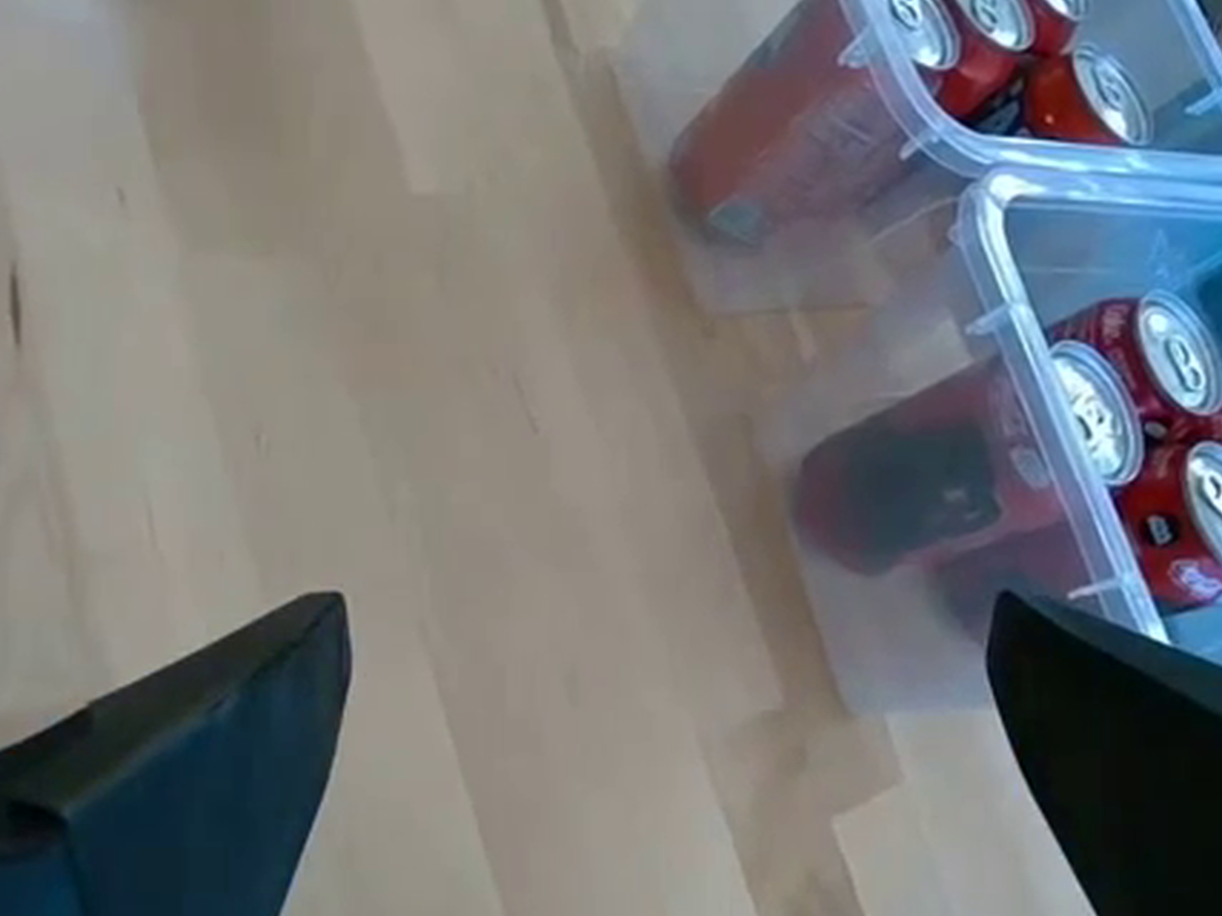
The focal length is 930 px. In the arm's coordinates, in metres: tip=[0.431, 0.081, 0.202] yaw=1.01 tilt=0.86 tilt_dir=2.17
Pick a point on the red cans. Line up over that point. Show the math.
Red cans: at (1160, 522)
Going straight down, the gripper lands at: (344, 798)
Error right in the image ~ 0.273 m
Error up in the image ~ 0.103 m
Image right, in the arm's axes = (cos(yaw), sin(yaw)) = (cos(1.01), sin(1.01)) = (0.532, 0.847)
Image up, in the arm's axes = (-sin(yaw), cos(yaw)) = (-0.847, 0.532)
Move = error right * image right + error up * image up = 0.273 * (0.532, 0.847) + 0.103 * (-0.847, 0.532) = (0.058, 0.286) m
New position = tip + move = (0.431, 0.081) + (0.058, 0.286) = (0.489, 0.367) m
Length of the move = sqrt(0.058**2 + 0.286**2) = 0.292 m
Lined up already (within 0.02 m)? 0.292 >= 0.02, so no
